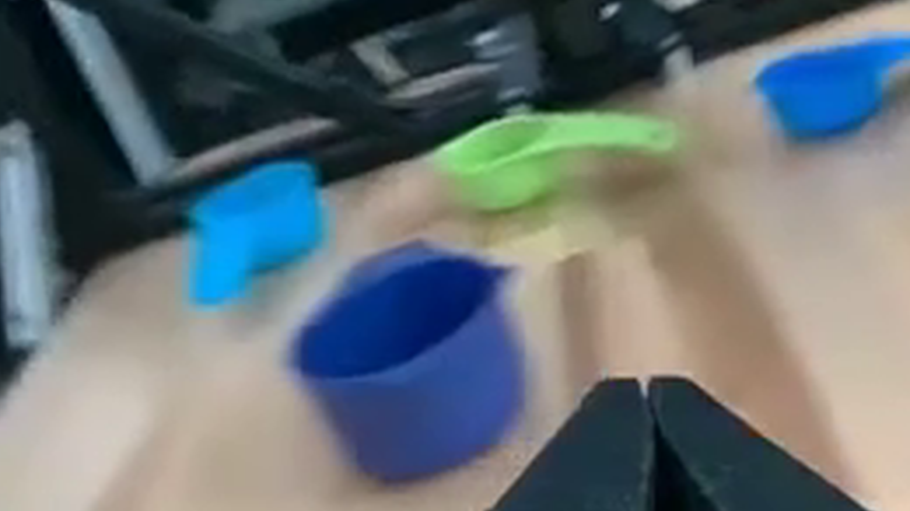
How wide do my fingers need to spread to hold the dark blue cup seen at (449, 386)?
74 millimetres
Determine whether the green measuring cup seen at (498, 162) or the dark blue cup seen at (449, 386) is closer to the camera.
The dark blue cup
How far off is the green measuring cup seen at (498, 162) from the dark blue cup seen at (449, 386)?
235 millimetres
